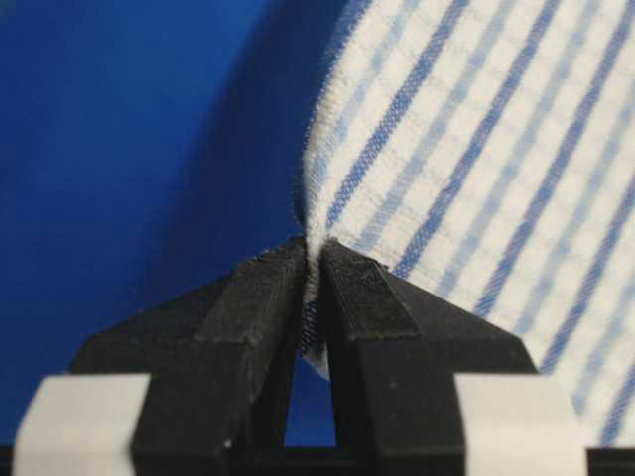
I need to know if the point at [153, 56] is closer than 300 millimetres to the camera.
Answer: Yes
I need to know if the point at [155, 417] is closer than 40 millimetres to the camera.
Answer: No
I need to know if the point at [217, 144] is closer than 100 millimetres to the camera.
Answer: No
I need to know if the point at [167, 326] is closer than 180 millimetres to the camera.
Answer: Yes
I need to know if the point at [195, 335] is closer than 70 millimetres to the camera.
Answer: No
